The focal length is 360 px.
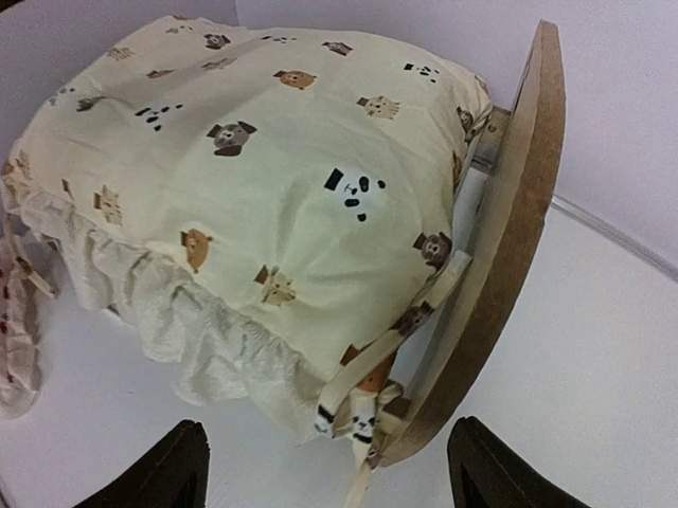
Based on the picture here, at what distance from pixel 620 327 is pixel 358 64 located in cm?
40.8

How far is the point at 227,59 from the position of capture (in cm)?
28.3

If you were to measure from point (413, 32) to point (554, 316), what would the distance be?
42.4cm

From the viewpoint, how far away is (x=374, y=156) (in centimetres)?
21.8

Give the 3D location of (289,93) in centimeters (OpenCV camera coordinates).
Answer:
(-3.0, -11.4, 23.9)

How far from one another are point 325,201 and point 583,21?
0.397 metres

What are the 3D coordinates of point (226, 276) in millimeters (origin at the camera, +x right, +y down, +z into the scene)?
(-67, 14, 223)

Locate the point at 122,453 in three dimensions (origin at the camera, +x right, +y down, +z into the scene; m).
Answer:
(-0.198, 0.188, 0.270)

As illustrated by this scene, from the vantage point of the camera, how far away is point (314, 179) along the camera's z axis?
0.204 metres

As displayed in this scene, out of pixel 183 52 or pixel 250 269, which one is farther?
pixel 183 52

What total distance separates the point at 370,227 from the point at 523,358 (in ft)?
0.787

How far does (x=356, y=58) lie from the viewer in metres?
0.292

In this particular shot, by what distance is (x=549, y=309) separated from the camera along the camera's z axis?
35.4cm

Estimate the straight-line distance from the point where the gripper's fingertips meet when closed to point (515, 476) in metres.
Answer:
0.052

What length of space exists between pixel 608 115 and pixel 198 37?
50.9 centimetres

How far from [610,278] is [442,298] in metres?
0.345

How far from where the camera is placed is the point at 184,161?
0.205 meters

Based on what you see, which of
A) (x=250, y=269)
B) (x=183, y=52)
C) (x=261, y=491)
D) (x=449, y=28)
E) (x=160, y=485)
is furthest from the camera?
(x=449, y=28)

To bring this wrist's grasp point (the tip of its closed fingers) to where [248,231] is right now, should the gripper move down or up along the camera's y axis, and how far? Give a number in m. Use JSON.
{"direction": "up", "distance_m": 0.066}

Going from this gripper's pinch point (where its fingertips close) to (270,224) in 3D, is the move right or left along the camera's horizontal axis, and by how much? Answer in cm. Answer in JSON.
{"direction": "left", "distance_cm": 3.4}

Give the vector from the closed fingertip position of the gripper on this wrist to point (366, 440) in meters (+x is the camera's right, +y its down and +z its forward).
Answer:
(0.019, 0.045, 0.080)

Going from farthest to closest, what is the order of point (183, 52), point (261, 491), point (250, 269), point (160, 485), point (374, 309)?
point (183, 52), point (261, 491), point (250, 269), point (374, 309), point (160, 485)

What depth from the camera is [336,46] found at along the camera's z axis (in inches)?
12.02

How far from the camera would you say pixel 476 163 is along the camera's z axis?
1.561ft

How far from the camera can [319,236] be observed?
0.203 meters

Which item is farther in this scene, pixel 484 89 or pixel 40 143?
pixel 484 89

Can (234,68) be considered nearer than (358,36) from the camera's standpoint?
Yes
